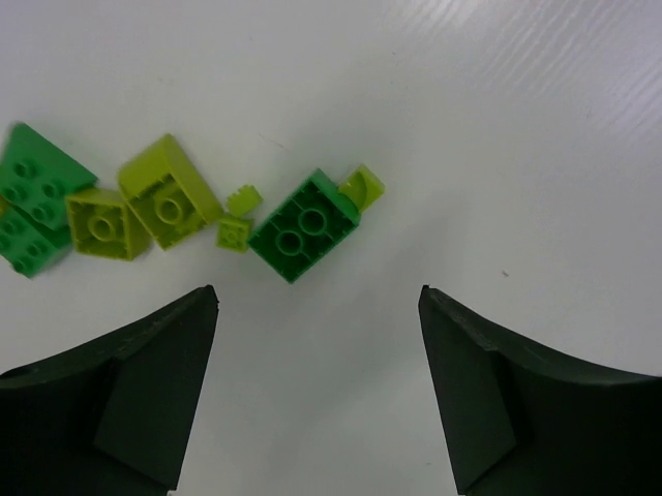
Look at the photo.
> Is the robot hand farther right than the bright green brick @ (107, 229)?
yes
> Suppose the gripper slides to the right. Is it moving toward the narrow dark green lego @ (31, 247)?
no
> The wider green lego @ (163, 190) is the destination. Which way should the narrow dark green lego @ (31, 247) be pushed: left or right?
right
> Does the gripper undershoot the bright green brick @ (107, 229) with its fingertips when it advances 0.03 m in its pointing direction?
yes
